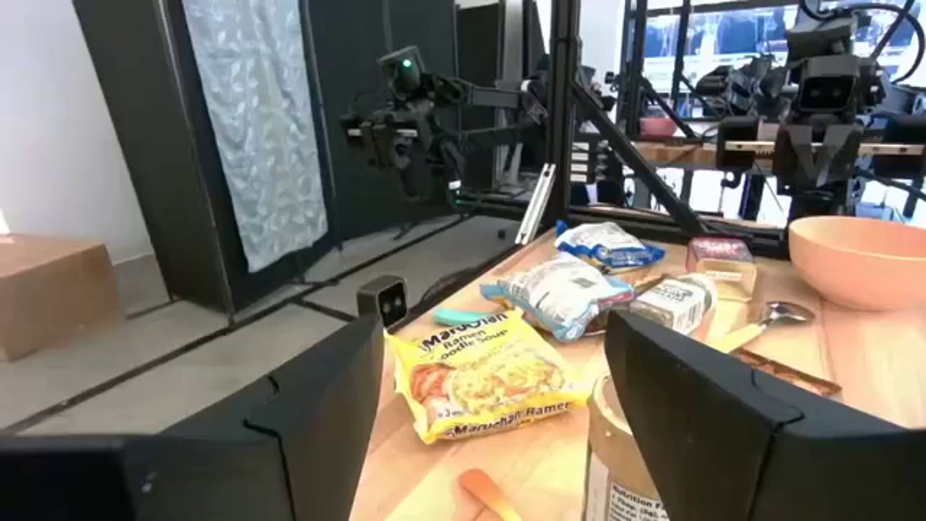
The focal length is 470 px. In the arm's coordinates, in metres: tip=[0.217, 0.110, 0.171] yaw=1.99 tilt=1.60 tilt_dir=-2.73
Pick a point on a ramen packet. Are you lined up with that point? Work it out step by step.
Ramen packet: pixel (492, 378)
Where the gripper would land if it went straight down: below the image
Gap right in the image ~ 0.003 m
Gap up in the image ~ 0.199 m
Image right, in the arm's axes = (cos(yaw), sin(yaw)) = (cos(1.99), sin(1.99)) = (-0.407, 0.913)
Image up, in the arm's axes = (-sin(yaw), cos(yaw)) = (-0.913, -0.407)
Move = gap right * image right + gap up * image up = 0.003 * (-0.407, 0.913) + 0.199 * (-0.913, -0.407) = (-0.183, -0.078) m
Goal = tip + move = (0.217, 0.110) + (-0.183, -0.078) = (0.034, 0.032) m
Distance to move = sqrt((-0.183)**2 + (-0.078)**2) = 0.199 m
Lined up (within 0.02 m)? 0.199 >= 0.02, so no
